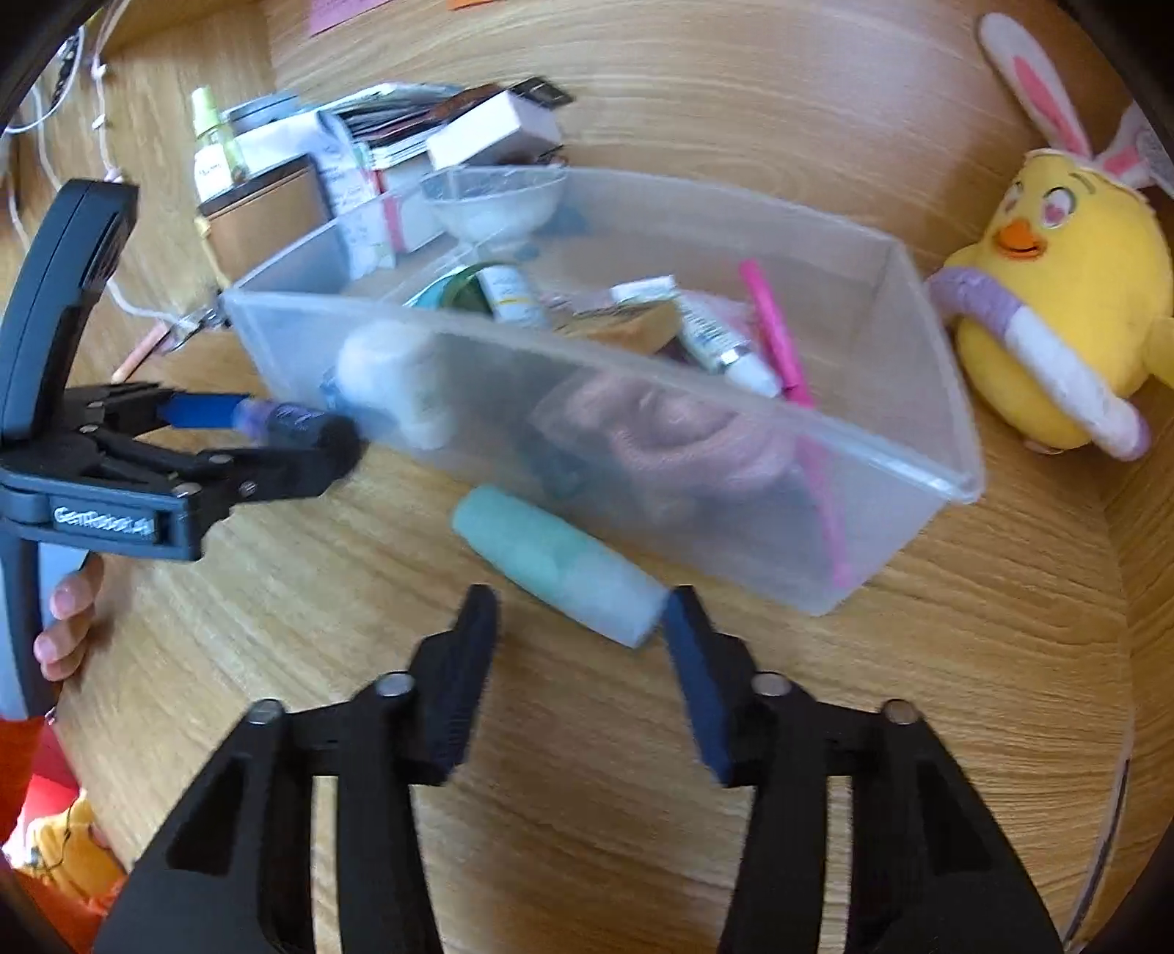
If I'm looking through this camera, how far away is the mint-green tube at pixel (558, 562)? Give it in inches.
Answer:
4.9 inches
What does the mint-green tube at pixel (558, 562) measure across? Give it in inches.
Answer:
0.9 inches
